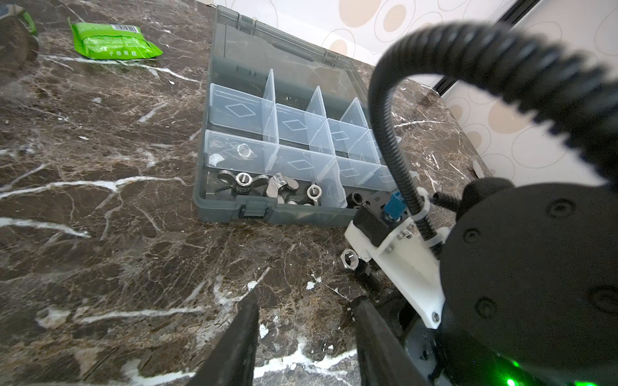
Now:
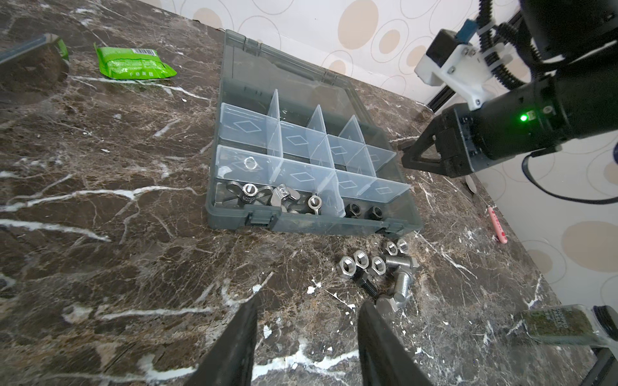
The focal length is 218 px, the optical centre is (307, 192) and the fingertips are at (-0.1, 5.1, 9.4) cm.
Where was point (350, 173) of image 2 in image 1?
[352, 160]
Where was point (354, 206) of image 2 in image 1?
[356, 196]
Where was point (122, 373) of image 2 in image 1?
[104, 380]
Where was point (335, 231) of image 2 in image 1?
[336, 223]
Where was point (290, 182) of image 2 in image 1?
[287, 171]
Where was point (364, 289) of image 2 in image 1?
[367, 283]
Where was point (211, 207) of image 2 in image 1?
[200, 200]
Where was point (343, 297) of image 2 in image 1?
[344, 292]
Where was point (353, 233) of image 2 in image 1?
[355, 224]
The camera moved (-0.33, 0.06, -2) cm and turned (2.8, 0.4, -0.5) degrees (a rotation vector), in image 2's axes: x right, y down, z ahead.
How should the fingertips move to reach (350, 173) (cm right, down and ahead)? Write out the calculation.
Match in image 1: (352, 160)
Lens distortion: small
Without the rotation = (352, 160) rotated by (-2.8, -0.4, 0.5) degrees = (350, 171)
Shift in y = 171 - 173 = -2 px, too small to triangulate
Depth: about 29.8 cm
Right of the camera: about 5.9 cm
Down from the camera: about -2.4 cm
Offset = (right, down, depth) - fingertips = (5.9, -2.4, 29.8) - (-0.1, 5.1, 9.4) = (6.0, -7.5, 20.4) cm
Between the fingers? no
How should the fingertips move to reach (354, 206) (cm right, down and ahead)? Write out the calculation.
Match in image 1: (356, 196)
Lens distortion: small
Without the rotation = (356, 196) rotated by (-2.8, -0.4, 0.5) degrees = (354, 207)
Shift in y = 207 - 206 = 1 px, too small to triangulate
Depth: about 33.9 cm
Right of the camera = (x - centre x) * depth / focal length = (354 - 307) * 33.9 / 218 = 7.3 cm
Down from the camera = (y - centre y) * depth / focal length = (206 - 192) * 33.9 / 218 = 2.2 cm
Offset = (right, down, depth) - fingertips = (7.3, 2.2, 33.9) - (-0.1, 5.1, 9.4) = (7.4, -2.9, 24.5) cm
Between the fingers? no
